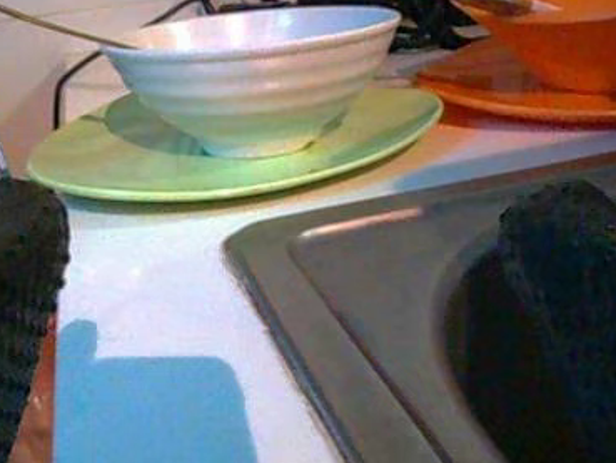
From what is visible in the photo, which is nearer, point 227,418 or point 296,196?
point 227,418

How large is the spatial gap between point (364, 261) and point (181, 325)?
0.221ft

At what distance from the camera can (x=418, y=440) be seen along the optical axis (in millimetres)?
157

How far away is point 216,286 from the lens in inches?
9.60

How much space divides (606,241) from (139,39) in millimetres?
345

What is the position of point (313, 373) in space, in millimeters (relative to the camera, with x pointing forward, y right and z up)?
(183, 1, -37)

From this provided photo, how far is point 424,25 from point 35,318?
0.620m

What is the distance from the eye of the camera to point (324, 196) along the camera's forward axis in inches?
12.13

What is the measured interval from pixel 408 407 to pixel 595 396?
0.085 metres

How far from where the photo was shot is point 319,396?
0.574 feet

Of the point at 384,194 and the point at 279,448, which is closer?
the point at 279,448

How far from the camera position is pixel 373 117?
0.376 metres

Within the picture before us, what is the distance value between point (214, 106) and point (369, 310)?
142 millimetres

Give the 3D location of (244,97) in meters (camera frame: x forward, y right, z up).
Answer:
(0.303, -0.030, 0.062)

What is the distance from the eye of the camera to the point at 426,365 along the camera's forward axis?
183mm

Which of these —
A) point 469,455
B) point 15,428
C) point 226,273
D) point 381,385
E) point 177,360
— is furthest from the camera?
point 226,273

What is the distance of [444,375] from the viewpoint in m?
0.178

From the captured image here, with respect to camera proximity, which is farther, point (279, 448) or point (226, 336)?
point (226, 336)

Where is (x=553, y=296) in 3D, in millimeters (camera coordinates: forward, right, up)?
(95, 33, -8)

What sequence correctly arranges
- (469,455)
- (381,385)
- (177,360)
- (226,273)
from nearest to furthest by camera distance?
(469,455)
(381,385)
(177,360)
(226,273)

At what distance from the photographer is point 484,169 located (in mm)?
323

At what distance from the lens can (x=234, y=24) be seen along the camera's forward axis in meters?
0.417

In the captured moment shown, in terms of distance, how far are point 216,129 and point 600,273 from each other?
26.2 cm
